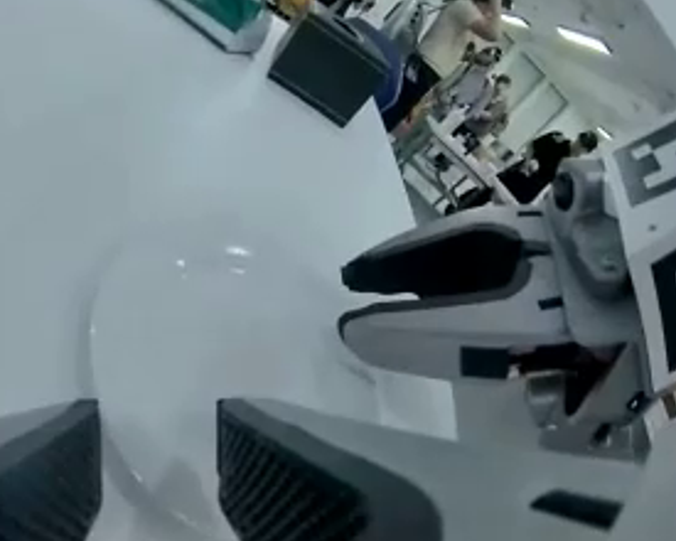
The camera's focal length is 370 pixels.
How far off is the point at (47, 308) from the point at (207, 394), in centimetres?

7.8

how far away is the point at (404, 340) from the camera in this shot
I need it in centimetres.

18.9

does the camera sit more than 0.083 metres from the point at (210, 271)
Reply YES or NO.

YES

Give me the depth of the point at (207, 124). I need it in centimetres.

27.8

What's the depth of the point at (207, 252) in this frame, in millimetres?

200

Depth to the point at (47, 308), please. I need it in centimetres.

11.5

